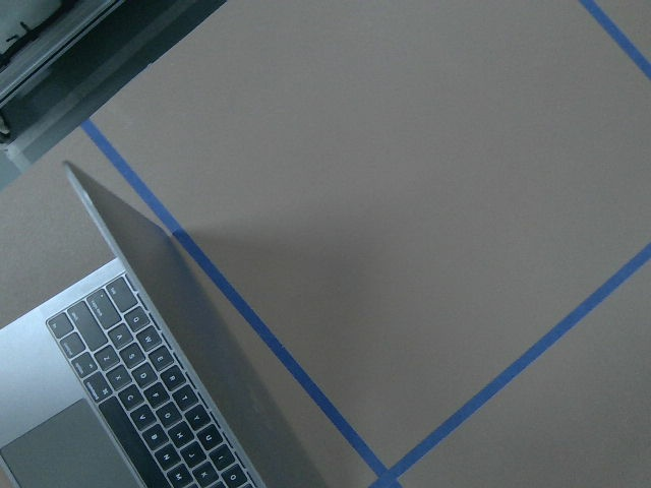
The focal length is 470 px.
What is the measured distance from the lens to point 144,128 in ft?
1.36

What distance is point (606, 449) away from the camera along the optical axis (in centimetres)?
40.0

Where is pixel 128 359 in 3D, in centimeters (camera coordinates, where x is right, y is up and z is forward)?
(-16.5, -9.5, 39.6)

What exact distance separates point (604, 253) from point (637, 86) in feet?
0.49

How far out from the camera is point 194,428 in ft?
1.29

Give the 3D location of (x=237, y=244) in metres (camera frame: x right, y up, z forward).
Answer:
(-0.076, 0.001, 0.409)

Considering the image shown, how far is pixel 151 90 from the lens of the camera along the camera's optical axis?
415 mm

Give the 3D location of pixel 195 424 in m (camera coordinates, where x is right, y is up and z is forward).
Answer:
(-0.108, -0.149, 0.394)

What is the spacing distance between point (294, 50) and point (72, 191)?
9.05 inches

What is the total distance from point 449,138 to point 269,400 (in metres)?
0.27

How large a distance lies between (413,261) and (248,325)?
152 mm

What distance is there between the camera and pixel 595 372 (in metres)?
0.40

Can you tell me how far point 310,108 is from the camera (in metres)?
0.41

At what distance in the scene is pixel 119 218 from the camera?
23.5cm

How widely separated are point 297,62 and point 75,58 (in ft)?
3.50

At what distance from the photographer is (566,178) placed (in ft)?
1.34

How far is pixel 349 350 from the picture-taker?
40.5 centimetres

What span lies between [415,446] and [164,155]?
33.2 cm
